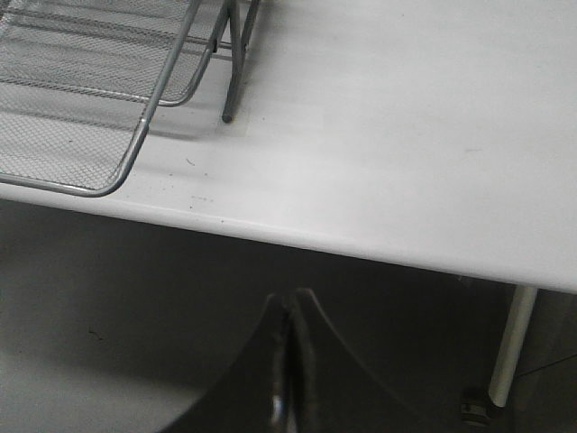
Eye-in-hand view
**Please report the distance between the lens and the surface at <13, 77>.**
46.7 cm

**closer one? the surface at <22, 15> / the surface at <121, 325>**
the surface at <22, 15>

**What's the range from the camera to the surface at <478, 182>?**
42.0 cm

**The surface at <471, 264> or the surface at <114, 294>, which one's closer?**
the surface at <471, 264>

**What is the direct line distance between the surface at <22, 15> and the surface at <114, 294>?**
77.8 cm

**Report the point-to-point distance between the surface at <37, 370> and the surface at <121, 325>.**
20.8 cm

**How far off is the surface at <37, 370> from whoever took this picture?**
105.8 cm

**Find the distance between the surface at <471, 264> and the surface at <478, 182>.**
8.6 cm

